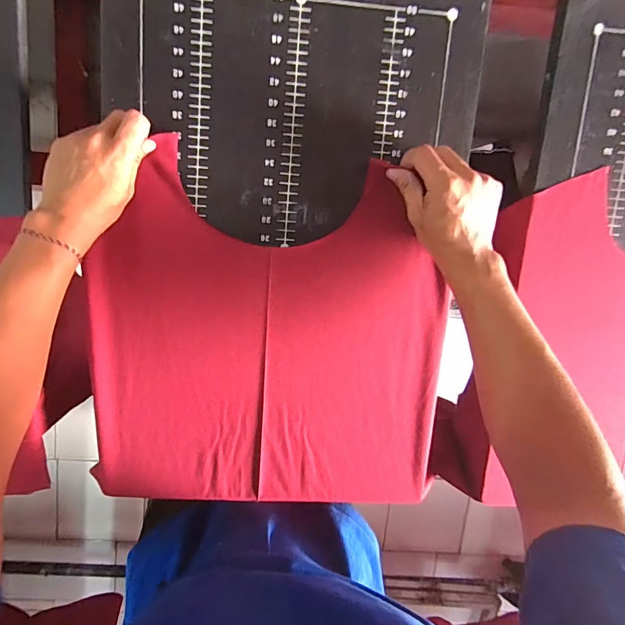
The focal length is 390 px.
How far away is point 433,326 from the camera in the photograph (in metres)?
0.487

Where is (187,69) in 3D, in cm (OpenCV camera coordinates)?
(-13.2, -24.8, 39.9)

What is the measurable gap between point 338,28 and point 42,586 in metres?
2.058

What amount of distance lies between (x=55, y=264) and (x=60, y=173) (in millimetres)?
87

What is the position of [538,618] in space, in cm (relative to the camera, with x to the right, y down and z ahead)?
(15.6, 21.7, 29.0)

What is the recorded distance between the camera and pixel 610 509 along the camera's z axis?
31.8 centimetres

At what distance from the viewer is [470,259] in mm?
421

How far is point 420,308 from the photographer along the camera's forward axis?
0.481m

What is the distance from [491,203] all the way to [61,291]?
42.9 centimetres

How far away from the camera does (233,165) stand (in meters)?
0.419

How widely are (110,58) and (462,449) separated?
2.166 ft

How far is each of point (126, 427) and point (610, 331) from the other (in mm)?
606

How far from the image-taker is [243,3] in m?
0.404

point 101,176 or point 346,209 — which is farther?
point 346,209

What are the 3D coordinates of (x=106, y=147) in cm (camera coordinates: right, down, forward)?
(-18.9, -14.9, 34.1)

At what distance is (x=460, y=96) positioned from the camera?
457mm

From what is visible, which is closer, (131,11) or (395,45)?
(131,11)

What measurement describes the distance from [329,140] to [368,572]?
1.753 feet

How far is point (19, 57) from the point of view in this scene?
1.218 feet

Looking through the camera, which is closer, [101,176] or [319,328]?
[101,176]

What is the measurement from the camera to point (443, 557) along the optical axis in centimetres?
167.8

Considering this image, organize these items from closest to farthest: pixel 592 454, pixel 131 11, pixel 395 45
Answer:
pixel 592 454
pixel 131 11
pixel 395 45

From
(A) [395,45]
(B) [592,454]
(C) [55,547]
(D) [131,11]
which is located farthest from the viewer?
(C) [55,547]
